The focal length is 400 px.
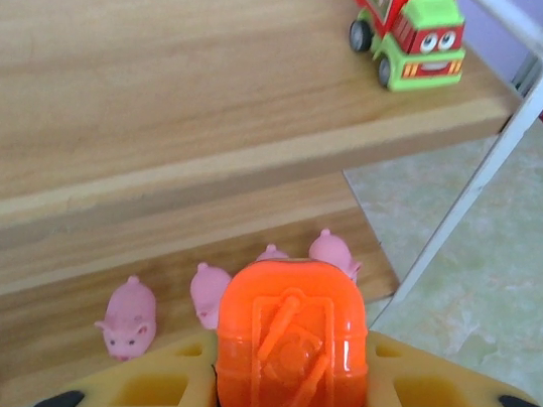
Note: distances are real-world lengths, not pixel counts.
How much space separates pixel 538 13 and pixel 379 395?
0.73 metres

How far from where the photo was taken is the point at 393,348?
0.08m

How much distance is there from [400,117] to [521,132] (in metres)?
0.05

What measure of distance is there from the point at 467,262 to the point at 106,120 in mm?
471

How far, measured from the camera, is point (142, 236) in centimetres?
30.9

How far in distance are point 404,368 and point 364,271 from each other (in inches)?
9.11

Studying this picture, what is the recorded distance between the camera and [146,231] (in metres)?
0.31

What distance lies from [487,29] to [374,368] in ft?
2.23

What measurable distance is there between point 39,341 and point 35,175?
0.617ft

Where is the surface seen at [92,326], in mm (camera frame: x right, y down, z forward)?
(-120, 83, 268)

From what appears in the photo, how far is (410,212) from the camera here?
52.6 cm

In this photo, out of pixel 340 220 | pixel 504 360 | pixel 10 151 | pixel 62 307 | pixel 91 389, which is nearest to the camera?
pixel 91 389

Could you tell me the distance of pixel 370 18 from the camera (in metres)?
0.15

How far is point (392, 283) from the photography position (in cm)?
29.1

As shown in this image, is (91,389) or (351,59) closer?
(91,389)

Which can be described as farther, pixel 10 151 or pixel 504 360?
pixel 504 360

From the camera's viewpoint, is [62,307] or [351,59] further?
[62,307]

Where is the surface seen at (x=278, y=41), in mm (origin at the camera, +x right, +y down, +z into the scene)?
(3, -69, 168)

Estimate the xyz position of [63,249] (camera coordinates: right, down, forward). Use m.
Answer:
(-0.156, 0.035, 0.301)

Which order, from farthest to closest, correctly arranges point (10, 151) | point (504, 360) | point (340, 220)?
point (504, 360) → point (340, 220) → point (10, 151)

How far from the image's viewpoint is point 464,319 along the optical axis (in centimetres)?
44.2

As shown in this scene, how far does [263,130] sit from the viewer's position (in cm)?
13.8

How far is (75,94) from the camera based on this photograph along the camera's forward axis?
0.14m
